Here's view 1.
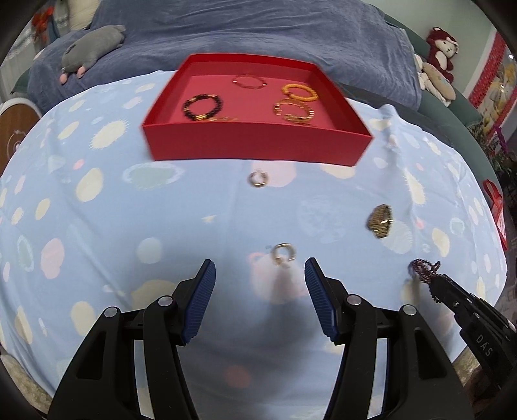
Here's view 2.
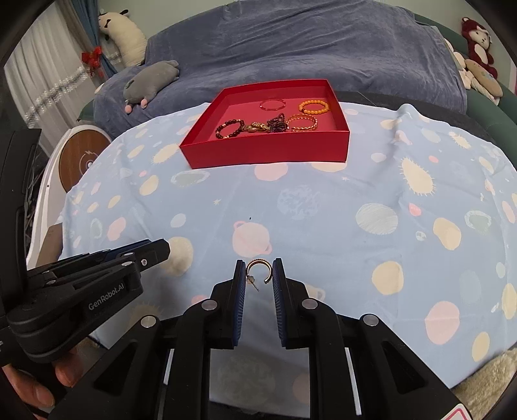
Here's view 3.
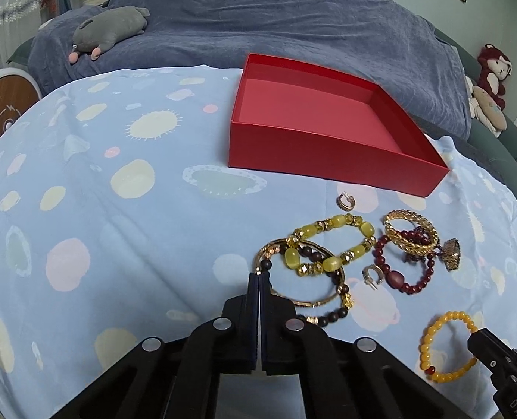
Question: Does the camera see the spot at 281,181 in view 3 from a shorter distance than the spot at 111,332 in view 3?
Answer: No.

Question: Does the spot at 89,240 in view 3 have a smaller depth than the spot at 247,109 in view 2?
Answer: Yes.

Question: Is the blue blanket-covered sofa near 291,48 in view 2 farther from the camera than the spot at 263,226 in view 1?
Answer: Yes.

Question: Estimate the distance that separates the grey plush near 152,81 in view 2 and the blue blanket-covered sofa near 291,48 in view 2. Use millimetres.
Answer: ~837 millimeters.

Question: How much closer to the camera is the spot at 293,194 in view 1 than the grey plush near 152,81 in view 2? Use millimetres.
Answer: 673 millimeters.

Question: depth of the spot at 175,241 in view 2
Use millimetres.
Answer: ~230 millimeters.

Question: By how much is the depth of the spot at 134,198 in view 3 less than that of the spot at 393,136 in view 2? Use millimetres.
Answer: 89 millimeters.

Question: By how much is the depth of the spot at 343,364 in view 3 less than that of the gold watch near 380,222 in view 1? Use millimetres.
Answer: 111 millimeters.

